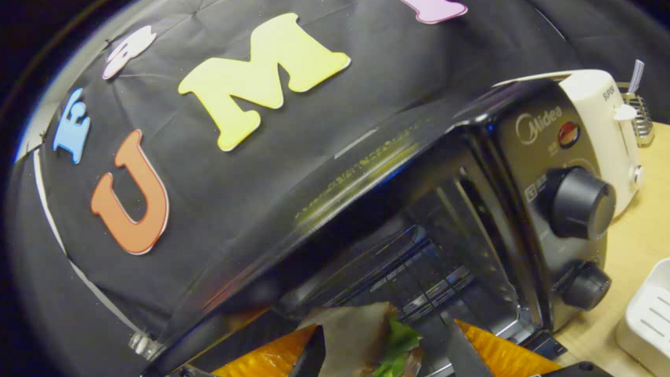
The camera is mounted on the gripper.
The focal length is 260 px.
[INFO] point x=542, y=364 vs point x=342, y=126 farther: Point x=342, y=126
[INFO] true distance point x=311, y=68 to point x=342, y=126: 17.6 cm
[INFO] depth to point x=275, y=175: 52.8 cm
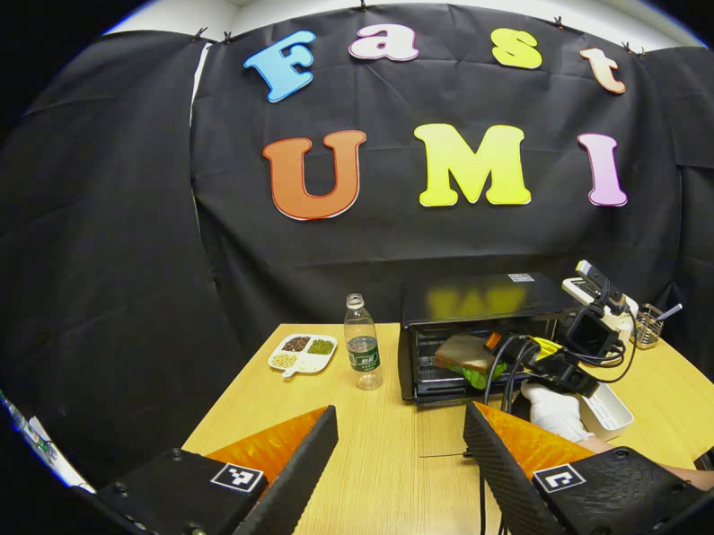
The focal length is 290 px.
[INFO] point x=353, y=355 vs point x=254, y=154 farther: Point x=254, y=154
[INFO] true distance point x=178, y=350 to point x=446, y=155: 107.2 cm
[INFO] depth to point x=538, y=104: 65.6 cm
